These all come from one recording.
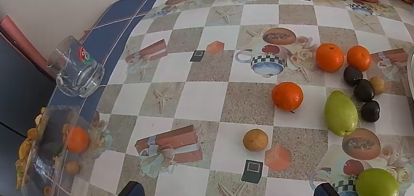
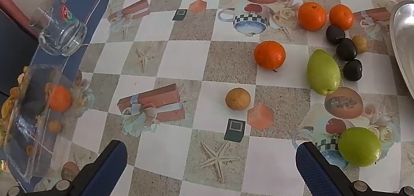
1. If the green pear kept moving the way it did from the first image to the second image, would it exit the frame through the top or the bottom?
The top.
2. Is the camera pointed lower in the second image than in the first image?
Yes.
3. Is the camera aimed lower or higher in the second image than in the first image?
Lower.
